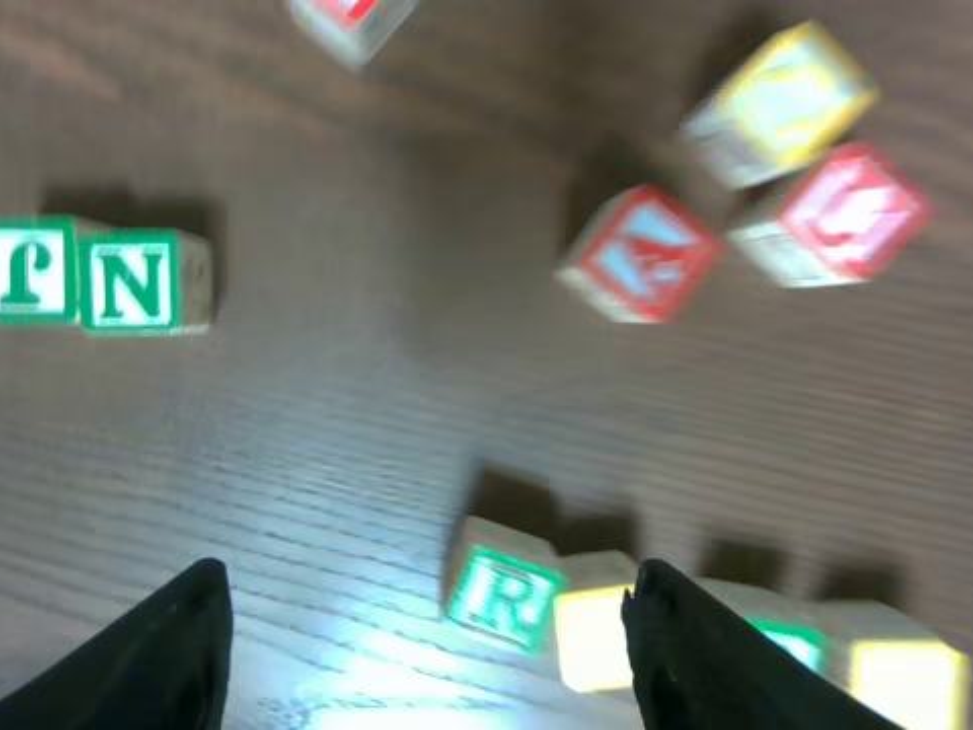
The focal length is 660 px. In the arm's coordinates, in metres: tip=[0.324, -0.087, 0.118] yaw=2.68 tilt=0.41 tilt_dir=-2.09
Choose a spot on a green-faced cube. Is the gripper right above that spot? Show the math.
Green-faced cube: at (25, 250)
Spot straight below the gripper: (412, 447)
Gap right in the picture ≈ -0.113 m
Gap up in the picture ≈ 0.061 m
Picture right, in the arm's axes = (cos(yaw), sin(yaw)) = (cos(2.68), sin(2.68)) = (-0.895, 0.445)
Picture up, in the arm's axes = (-sin(yaw), cos(yaw)) = (-0.445, -0.895)
Move = gap right * picture right + gap up * picture up = -0.113 * (-0.895, 0.445) + 0.061 * (-0.445, -0.895) = (0.074, -0.105) m
Goal = tip + move = (0.324, -0.087) + (0.074, -0.105) = (0.398, -0.192) m
Length of the move = sqrt(0.074^2 + (-0.105)^2) = 0.128 m
Lined up (within 0.02 m)? 0.128 >= 0.02, so no
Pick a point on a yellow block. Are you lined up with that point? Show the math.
Yellow block: at (909, 676)
Spot straight below the gripper: (412, 447)
Gap right in the picture ≈ 0.151 m
Gap up in the picture ≈ -0.064 m
Picture right, in the arm's axes = (cos(yaw), sin(yaw)) = (cos(2.68), sin(2.68)) = (-0.895, 0.445)
Picture up, in the arm's axes = (-sin(yaw), cos(yaw)) = (-0.445, -0.895)
Move = gap right * picture right + gap up * picture up = 0.151 * (-0.895, 0.445) + (-0.064) * (-0.445, -0.895) = (-0.107, 0.124) m
Goal = tip + move = (0.324, -0.087) + (-0.107, 0.124) = (0.217, 0.037) m
Length of the move = sqrt((-0.107)^2 + 0.124^2) = 0.164 m
Lined up (within 0.02 m)? 0.164 >= 0.02, so no
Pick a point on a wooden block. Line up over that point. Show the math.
Wooden block: at (795, 98)
Spot straight below the gripper: (412, 447)
Gap right in the picture ≈ 0.108 m
Gap up in the picture ≈ 0.106 m
Picture right, in the arm's axes = (cos(yaw), sin(yaw)) = (cos(2.68), sin(2.68)) = (-0.895, 0.445)
Picture up, in the arm's axes = (-sin(yaw), cos(yaw)) = (-0.445, -0.895)
Move = gap right * picture right + gap up * picture up = 0.108 * (-0.895, 0.445) + 0.106 * (-0.445, -0.895) = (-0.144, -0.047) m
Goal = tip + move = (0.324, -0.087) + (-0.144, -0.047) = (0.180, -0.134) m
Length of the move = sqrt((-0.144)^2 + (-0.047)^2) = 0.151 m
Lined up before moving (within 0.02 m)? 0.151 >= 0.02, so no
